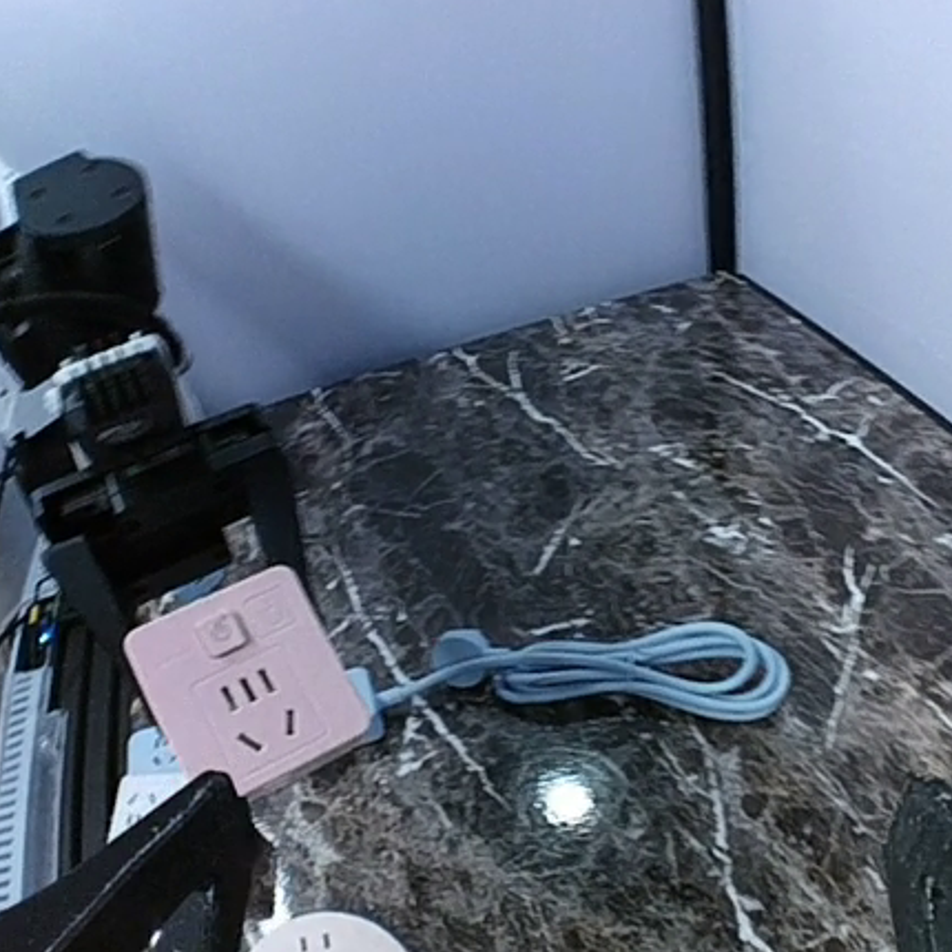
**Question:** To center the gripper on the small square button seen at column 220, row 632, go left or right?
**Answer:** Left.

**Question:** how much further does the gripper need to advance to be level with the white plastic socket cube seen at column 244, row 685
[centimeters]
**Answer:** Approx. 8.9 cm.

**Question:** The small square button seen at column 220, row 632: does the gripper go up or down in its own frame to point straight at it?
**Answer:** Down.

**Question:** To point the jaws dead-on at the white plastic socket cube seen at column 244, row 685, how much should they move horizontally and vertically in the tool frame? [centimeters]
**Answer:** Left 9.6 cm; down 6.3 cm.

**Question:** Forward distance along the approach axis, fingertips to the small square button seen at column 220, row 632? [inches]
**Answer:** Approx. 3.8 in.

